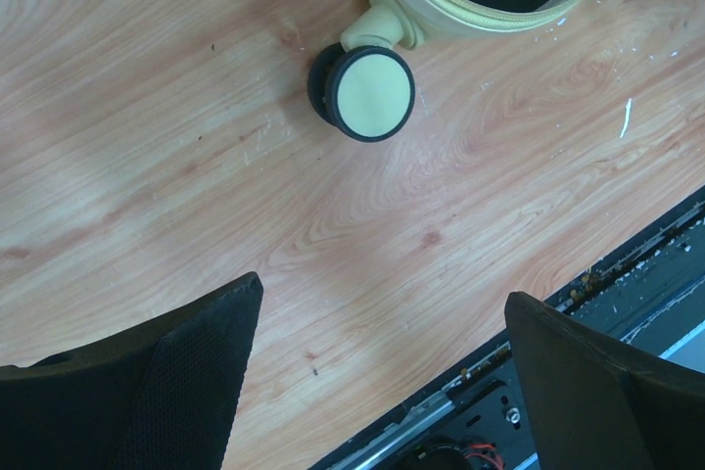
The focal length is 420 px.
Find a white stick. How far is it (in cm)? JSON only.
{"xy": [629, 98], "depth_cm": 36.6}
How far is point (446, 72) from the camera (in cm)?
30.8
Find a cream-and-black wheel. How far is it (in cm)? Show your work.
Position in the image: (360, 82)
Opposite edges: (357, 139), (364, 46)
Size in pixels = √((364 - 357)² + (139 - 46)²) = 93 px
Actual size ≈ 5.0 cm
Depth = focal length × actual size / size in pixels = 420 × 5.0 / 93 = 22.6 cm
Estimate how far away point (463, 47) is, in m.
0.308
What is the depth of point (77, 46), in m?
0.235
